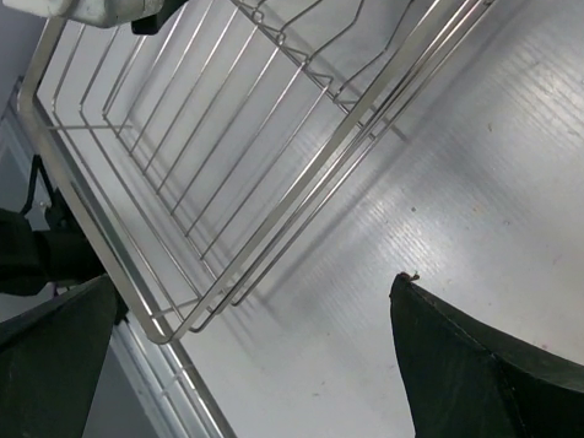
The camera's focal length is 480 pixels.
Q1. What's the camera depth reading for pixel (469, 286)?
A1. Approximately 33.9cm.

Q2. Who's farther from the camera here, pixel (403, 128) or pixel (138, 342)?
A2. Pixel (138, 342).

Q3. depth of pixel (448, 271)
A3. Approximately 34.7cm.

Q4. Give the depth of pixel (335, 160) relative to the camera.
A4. Approximately 38.3cm.

